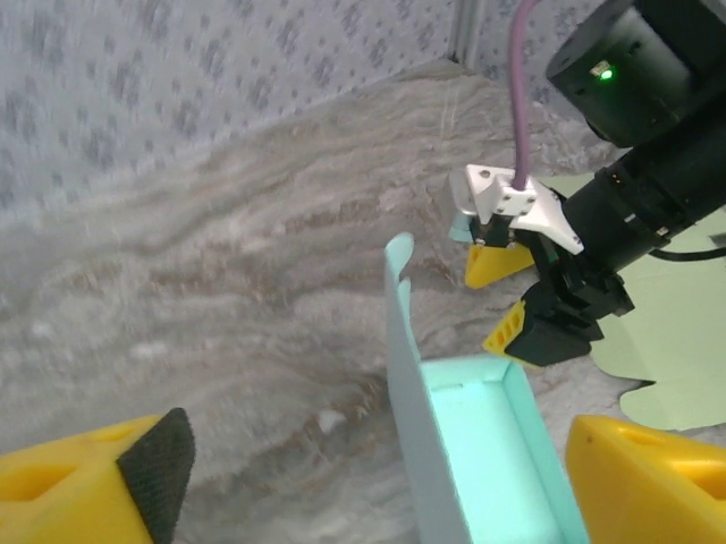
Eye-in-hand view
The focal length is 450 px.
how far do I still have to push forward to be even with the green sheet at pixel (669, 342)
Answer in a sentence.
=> For the fingertips to be even with the green sheet at pixel (669, 342), the arm must advance 10.4 in.
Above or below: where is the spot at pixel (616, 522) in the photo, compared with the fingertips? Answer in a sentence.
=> The spot at pixel (616, 522) appears below the fingertips in the photo.
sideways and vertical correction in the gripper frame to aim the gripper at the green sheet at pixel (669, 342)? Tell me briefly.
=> Move 10.5 in to the right and 6.2 in down.
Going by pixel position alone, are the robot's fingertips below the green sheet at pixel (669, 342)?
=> Yes.
